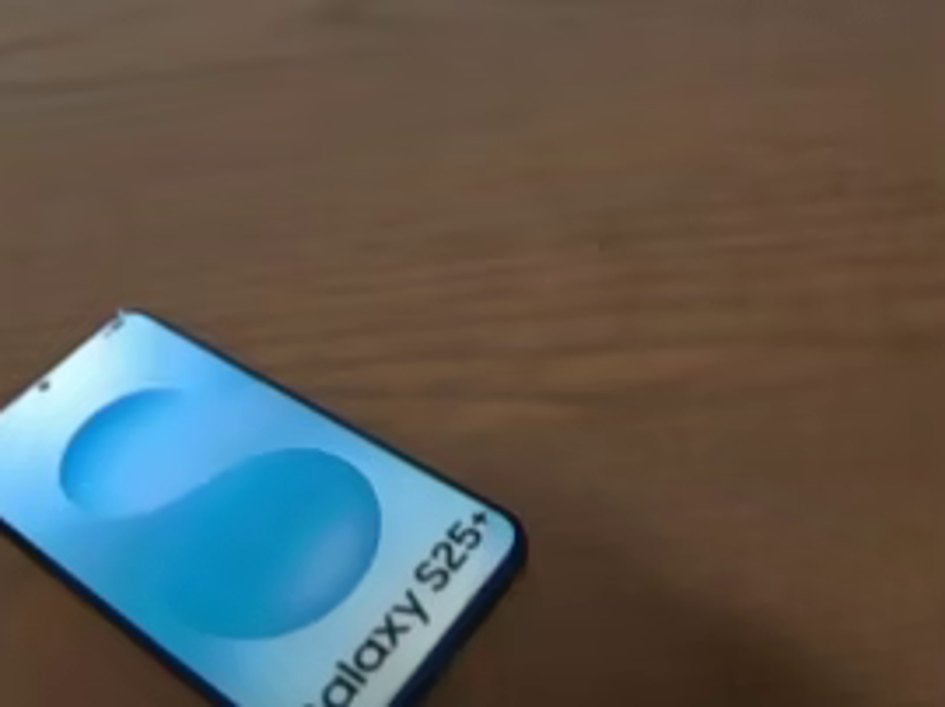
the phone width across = 2.9 inches
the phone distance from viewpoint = 11.1 inches
